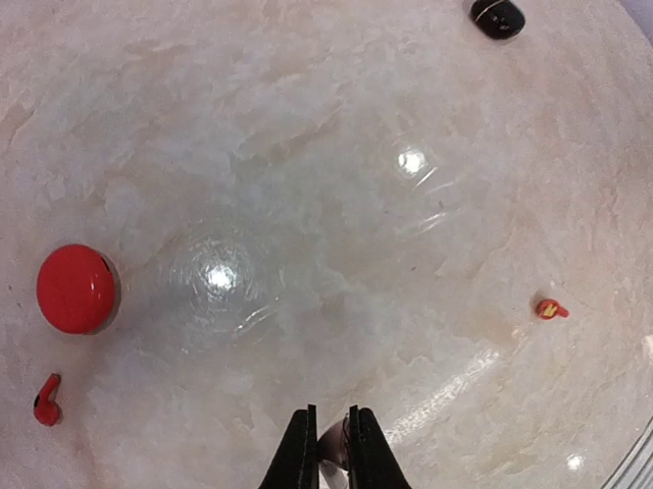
By how much does the camera's distance to the surface at column 561, row 187 exceed its distance to the surface at column 194, row 218? In centimeters, please. Roughly is fine. Spell it out.
Five centimetres.
Depth to the surface at column 152, row 86, please. In centimeters, please. Roughly is fine. Spell it out.
Twenty centimetres.
Report the point-to-point distance between the surface at column 152, row 86 and the surface at column 561, row 187. In centimeters, please. Roughly is fine. Spell it out.
Thirty-one centimetres.
What's farther from the viewpoint: the surface at column 171, row 177 or the surface at column 425, row 61?
The surface at column 425, row 61.
Checking: how far is the surface at column 68, row 343 from my camera right now? In centimeters, please. Roughly is fine. Spell it out.
Seventeen centimetres.
What's the z-distance of the surface at column 313, row 133 from the camera? In centimeters, please. Roughly is fine. Spell it out.
Twenty-one centimetres.
